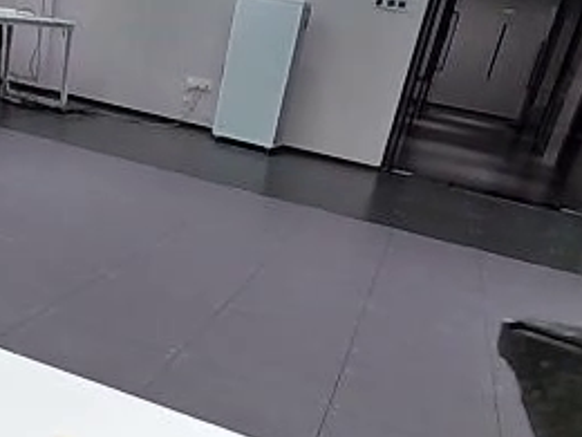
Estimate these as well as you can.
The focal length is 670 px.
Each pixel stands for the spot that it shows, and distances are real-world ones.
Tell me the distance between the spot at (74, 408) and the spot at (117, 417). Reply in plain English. Around 3.2 centimeters, point to point.
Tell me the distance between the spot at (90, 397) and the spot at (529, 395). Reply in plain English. Around 45.3 centimeters, point to point.
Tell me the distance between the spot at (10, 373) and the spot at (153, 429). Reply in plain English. Around 12.8 centimeters, point to point.
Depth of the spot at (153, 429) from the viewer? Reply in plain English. Close to 47.3 centimeters.
